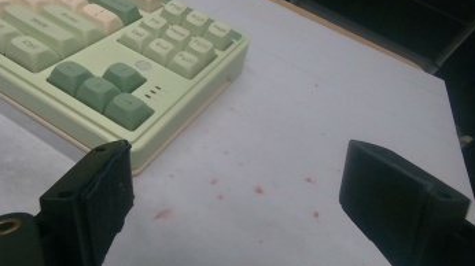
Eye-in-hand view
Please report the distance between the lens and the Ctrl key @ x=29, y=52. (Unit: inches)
Approx. 6.3in.
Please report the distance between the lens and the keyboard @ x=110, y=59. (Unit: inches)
Approx. 7.2in.
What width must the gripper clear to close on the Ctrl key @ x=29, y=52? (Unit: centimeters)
Approx. 1.5cm.
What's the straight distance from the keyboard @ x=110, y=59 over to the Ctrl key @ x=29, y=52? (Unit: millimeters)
Approx. 43mm.
